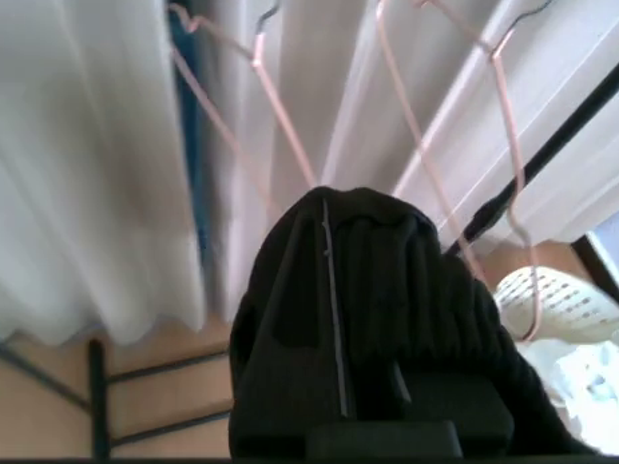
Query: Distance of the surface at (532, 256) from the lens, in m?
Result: 1.64m
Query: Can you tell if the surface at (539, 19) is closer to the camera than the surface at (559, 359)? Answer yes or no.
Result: Yes
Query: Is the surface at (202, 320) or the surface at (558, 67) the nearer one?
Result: The surface at (558, 67)
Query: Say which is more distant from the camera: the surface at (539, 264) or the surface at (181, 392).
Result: The surface at (539, 264)
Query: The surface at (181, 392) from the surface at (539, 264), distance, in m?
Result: 1.30m
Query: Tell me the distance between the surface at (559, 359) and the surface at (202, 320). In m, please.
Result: 0.95m
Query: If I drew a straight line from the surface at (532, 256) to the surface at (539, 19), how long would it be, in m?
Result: 1.17m
